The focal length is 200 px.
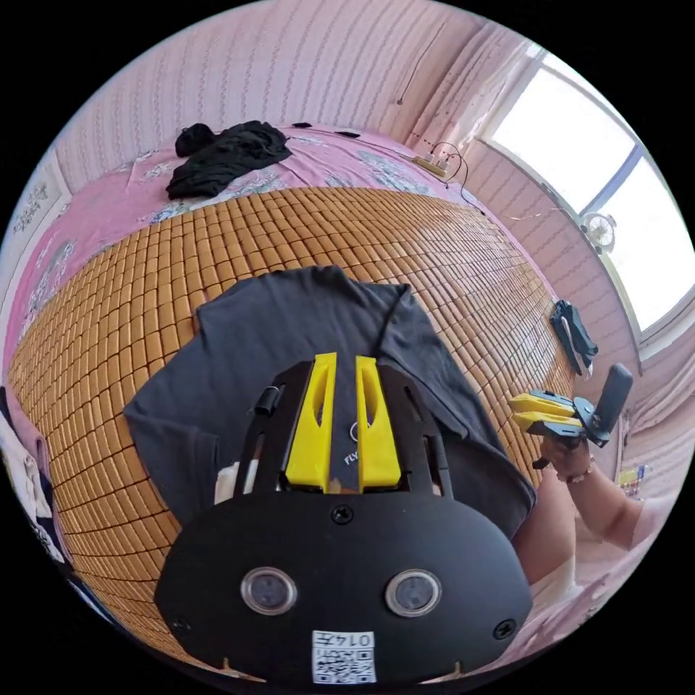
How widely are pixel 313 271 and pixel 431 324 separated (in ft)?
0.637

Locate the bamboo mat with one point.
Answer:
[130,289]

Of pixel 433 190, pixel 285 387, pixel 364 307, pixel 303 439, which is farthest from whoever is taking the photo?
pixel 433 190

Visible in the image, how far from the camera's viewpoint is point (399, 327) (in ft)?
0.922

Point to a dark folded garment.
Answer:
(573, 337)

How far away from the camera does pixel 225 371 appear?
0.194 metres

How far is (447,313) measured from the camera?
33.5 cm

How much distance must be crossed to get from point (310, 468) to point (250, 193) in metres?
0.508

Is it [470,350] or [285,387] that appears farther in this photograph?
[470,350]

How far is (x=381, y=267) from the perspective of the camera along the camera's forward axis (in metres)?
0.327

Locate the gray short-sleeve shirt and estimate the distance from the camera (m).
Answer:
(304,347), 0.232 m

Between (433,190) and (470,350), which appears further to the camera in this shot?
(433,190)

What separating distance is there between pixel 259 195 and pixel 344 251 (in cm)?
24.6

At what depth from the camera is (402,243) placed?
1.227 feet

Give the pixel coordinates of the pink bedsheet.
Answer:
(116, 195)

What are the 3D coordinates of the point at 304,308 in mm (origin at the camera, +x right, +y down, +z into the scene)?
(-60, -58, 252)

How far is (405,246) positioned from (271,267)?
10.42 inches

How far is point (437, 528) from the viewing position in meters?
0.040

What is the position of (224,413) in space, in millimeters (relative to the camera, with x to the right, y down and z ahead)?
(-128, 60, 178)

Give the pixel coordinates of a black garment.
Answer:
(228, 152)

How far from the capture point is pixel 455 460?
0.225m

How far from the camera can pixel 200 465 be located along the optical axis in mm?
149
